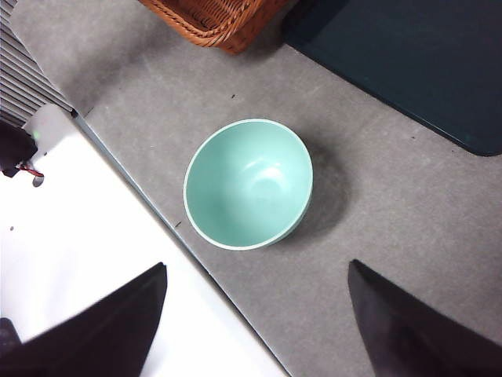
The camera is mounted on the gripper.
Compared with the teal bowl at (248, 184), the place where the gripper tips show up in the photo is lower.
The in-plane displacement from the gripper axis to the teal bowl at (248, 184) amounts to 0.010 m to the left and 0.056 m down.
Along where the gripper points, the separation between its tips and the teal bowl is 0.232 m.
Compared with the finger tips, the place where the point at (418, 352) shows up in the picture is lower.
